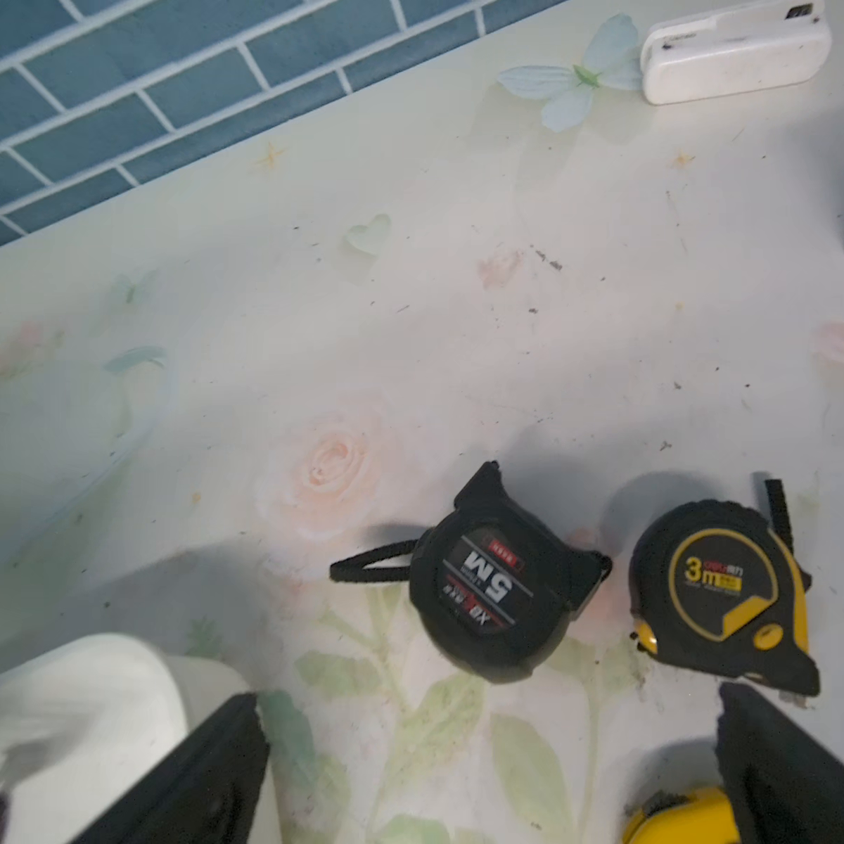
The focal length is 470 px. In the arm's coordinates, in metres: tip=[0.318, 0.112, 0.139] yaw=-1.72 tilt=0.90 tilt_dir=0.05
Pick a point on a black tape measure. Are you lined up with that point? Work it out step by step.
Black tape measure: at (717, 578)
Going straight down, the gripper lands at: (550, 682)
Gap right in the picture ≈ 0.068 m
Gap up in the picture ≈ 0.036 m
Picture right, in the arm's axes = (cos(yaw), sin(yaw)) = (cos(-1.72), sin(-1.72)) = (-0.149, -0.989)
Picture up, in the arm's axes = (-sin(yaw), cos(yaw)) = (0.989, -0.149)
Move = gap right × picture right + gap up × picture up = 0.068 × (-0.149, -0.989) + 0.036 × (0.989, -0.149) = (0.025, -0.073) m
Goal = tip + move = (0.318, 0.112) + (0.025, -0.073) = (0.343, 0.039) m
Distance to move = √(0.025² + (-0.073)²) = 0.077 m
Lined up (within 0.02 m)? 0.077 ≥ 0.02, so no
